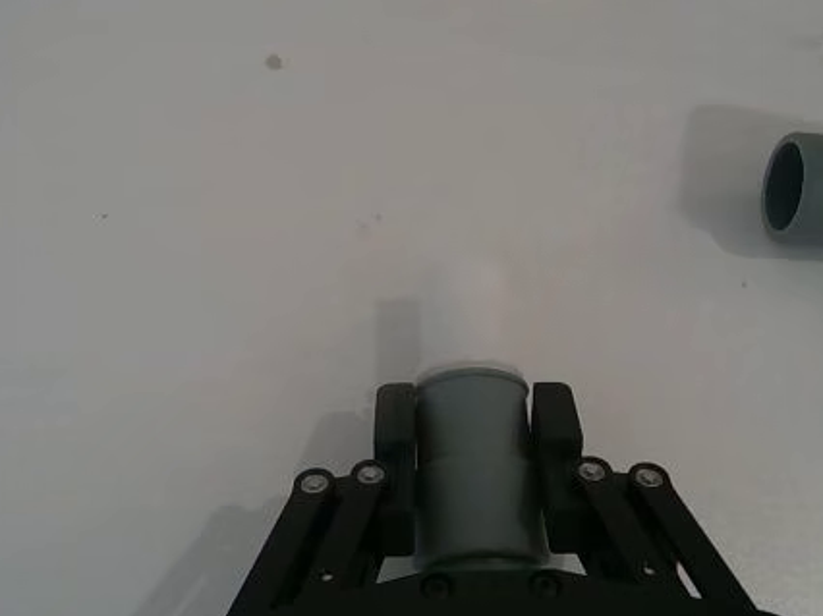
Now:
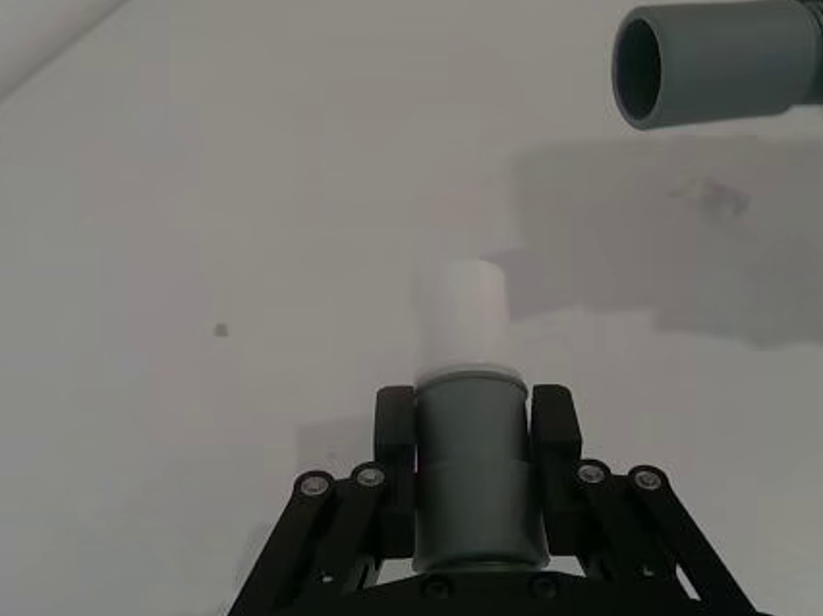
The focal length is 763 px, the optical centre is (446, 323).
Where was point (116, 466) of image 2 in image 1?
[130, 194]
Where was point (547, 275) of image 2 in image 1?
[642, 103]
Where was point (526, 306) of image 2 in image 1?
[614, 129]
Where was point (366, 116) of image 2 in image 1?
out of view
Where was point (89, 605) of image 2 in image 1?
[78, 329]
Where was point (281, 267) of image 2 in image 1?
[347, 32]
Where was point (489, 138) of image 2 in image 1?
out of view
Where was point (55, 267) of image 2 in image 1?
out of view
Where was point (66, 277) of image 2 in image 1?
out of view
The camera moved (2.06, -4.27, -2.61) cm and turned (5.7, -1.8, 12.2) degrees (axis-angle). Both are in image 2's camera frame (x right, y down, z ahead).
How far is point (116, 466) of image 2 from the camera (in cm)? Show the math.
Match in image 1: (130, 194)
Lens distortion: small
Corrected for the turn = (130, 194) rotated by (-5.7, 1.8, -12.2) degrees = (148, 337)
Disparity in y = 337 − 466 = -129 px
Pixels from centre = 337 − 323 = 14 px
Depth = (focal length × move down − pixels from centre × move ahead) ÷ disparity = (763 × (-4.27) − 14 × (-2.61)) ÷ (-129) = (-3258.01 − (-36.54)) ÷ (-129) = -3221.47 ÷ (-129) = 25.0 cm
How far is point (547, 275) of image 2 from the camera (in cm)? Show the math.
Match in image 1: (642, 103)
Lens distortion: small
Corrected for the turn = (642, 103) rotated by (-5.7, 1.8, -12.2) degrees = (620, 143)
Disparity in y = 143 − 275 = -132 px
Pixels from centre = 143 − 323 = -180 px
Depth = (focal length × move down − pixels from centre × move ahead) ÷ disparity = (763 × (-4.27) − (-180) × (-2.61)) ÷ (-132) = (-3258.01 − 469.8) ÷ (-132) = -3727.81 ÷ (-132) = 28.2 cm
